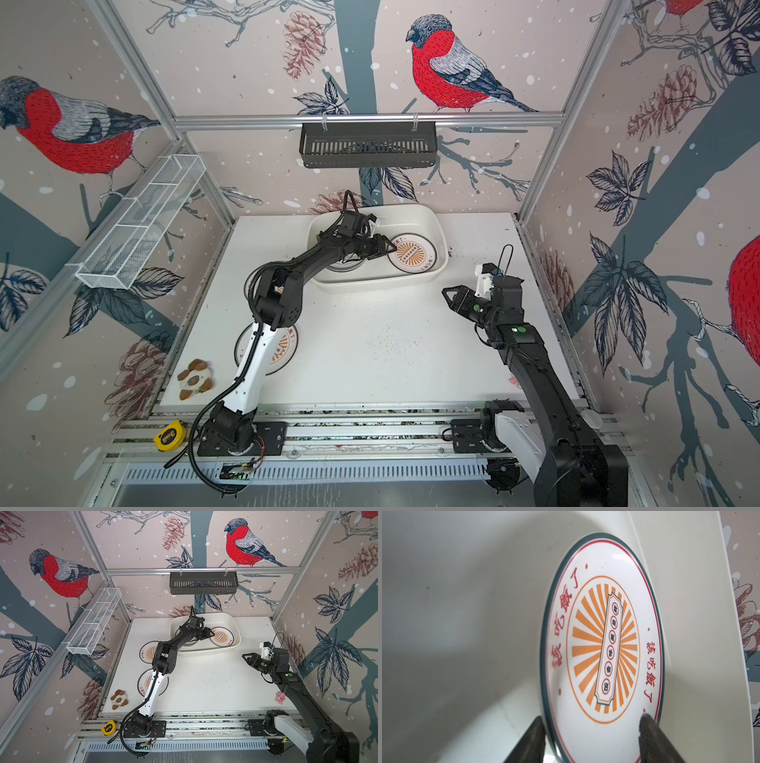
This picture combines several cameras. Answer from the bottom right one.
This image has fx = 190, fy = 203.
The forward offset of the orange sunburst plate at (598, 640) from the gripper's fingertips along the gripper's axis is 2.3in.
